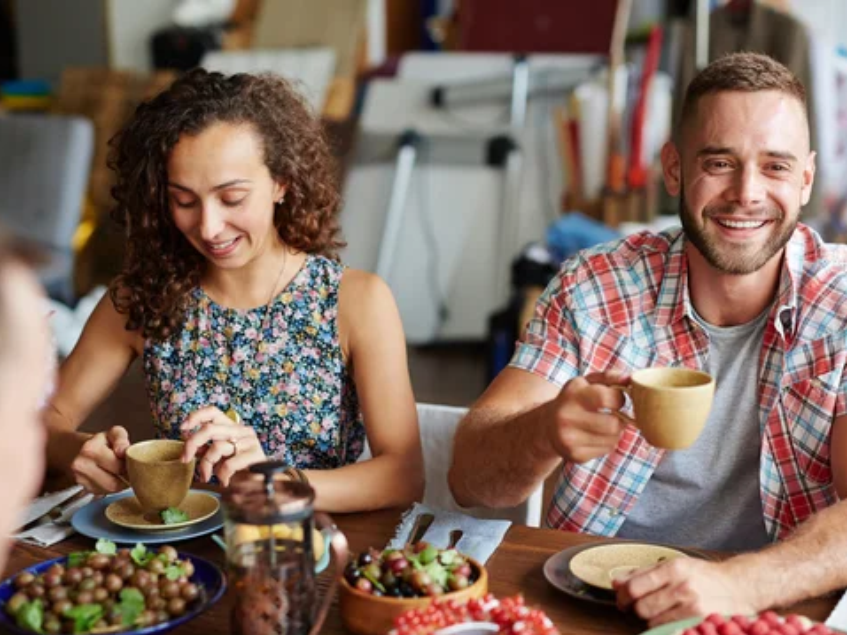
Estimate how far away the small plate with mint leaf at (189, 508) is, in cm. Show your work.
Endpoints: (105, 516), (220, 504)
True size: about 15.2 cm
Size in the image = sqrt((220 - 105)^2 + (516 - 504)^2) = 116 px
Focal length: about 1200 px
Depth = focal length * true size / size in the image = 1200 * 15.2 / 116 = 157.2 cm
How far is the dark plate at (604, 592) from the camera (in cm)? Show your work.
Endpoints: (544, 577), (702, 555)
True size: about 18.0 cm
Size in the image = sqrt((702 - 544)^2 + (577 - 555)^2) = 160 px
Depth = focal length * true size / size in the image = 1200 * 18.0 / 160 = 135.0 cm
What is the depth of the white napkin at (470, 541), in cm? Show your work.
Endpoints: (398, 524), (501, 542)
True size: about 13.2 cm
Size in the image = sqrt((501 - 398)^2 + (542 - 524)^2) = 105 px
Depth = focal length * true size / size in the image = 1200 * 13.2 / 105 = 150.9 cm
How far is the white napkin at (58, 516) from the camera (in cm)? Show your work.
Endpoints: (78, 486), (41, 547)
True size: about 9.1 cm
Size in the image = sqrt((78 - 41)^2 + (547 - 486)^2) = 71 px
Depth = focal length * true size / size in the image = 1200 * 9.1 / 71 = 153.8 cm
